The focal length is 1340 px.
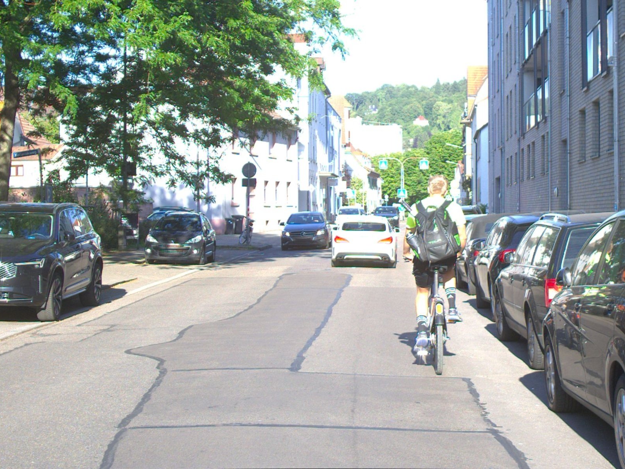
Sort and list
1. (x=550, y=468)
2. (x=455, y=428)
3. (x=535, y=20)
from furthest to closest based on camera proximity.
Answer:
(x=535, y=20), (x=455, y=428), (x=550, y=468)

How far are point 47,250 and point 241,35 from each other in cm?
1043

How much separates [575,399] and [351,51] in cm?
2433

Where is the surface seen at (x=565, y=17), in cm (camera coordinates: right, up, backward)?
(749, 639, -3955)

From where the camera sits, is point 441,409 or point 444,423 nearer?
point 444,423

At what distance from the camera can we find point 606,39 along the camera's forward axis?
1215 inches

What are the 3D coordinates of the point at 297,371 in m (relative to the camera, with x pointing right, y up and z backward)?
(-0.14, -1.28, -12.59)

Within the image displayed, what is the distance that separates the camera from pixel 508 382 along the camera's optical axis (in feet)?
40.2

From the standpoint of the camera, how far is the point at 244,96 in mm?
33322

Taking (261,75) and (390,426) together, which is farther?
(261,75)

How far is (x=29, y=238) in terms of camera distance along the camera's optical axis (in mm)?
22726

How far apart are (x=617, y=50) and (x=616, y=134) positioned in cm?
183

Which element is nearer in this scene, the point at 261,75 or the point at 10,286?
the point at 10,286

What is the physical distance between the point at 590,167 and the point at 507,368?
67.4 feet

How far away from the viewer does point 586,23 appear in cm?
3404

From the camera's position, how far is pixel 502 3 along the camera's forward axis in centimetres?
7459

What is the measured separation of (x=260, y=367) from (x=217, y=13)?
18.4 meters

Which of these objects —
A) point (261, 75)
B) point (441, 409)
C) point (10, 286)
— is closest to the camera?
point (441, 409)

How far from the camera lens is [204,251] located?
3846 cm

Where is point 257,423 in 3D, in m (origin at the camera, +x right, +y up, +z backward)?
(-0.39, -1.33, -9.46)

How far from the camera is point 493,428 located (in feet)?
31.4

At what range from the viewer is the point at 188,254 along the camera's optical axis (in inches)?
1500

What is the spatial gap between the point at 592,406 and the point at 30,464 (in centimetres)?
371
